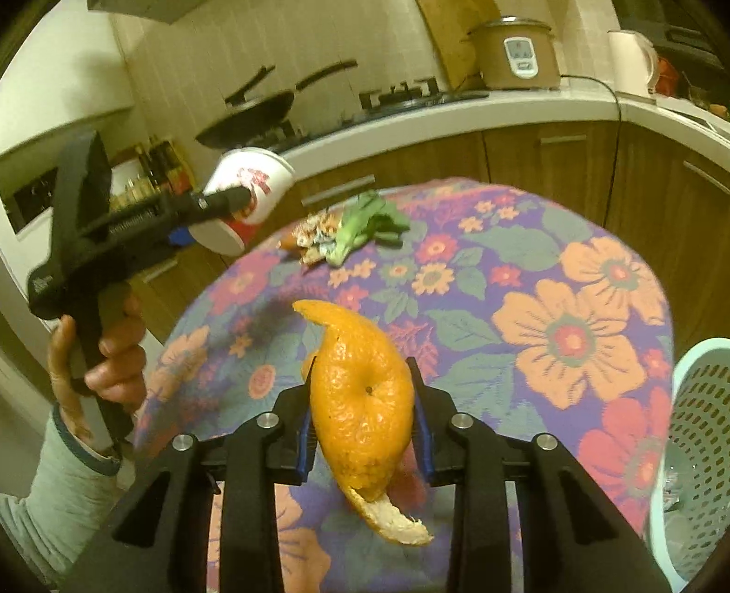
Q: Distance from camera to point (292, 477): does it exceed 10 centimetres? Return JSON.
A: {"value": false}
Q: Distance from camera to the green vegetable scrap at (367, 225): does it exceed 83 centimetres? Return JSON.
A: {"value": false}
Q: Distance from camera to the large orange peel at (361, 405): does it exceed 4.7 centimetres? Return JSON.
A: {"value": true}
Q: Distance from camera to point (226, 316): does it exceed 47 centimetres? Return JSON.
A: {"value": false}
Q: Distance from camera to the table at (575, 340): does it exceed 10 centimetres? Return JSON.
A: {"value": true}
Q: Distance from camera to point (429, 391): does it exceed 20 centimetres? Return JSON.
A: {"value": false}
